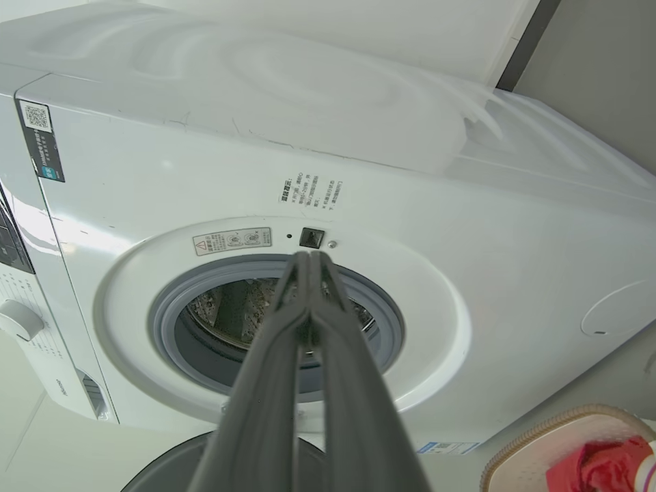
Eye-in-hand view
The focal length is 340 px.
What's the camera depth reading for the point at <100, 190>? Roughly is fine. Roughly 27 centimetres.
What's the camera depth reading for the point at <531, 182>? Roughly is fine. Roughly 32 centimetres.
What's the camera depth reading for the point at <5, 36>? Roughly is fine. Roughly 29 centimetres.
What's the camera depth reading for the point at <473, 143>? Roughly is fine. Roughly 38 centimetres.
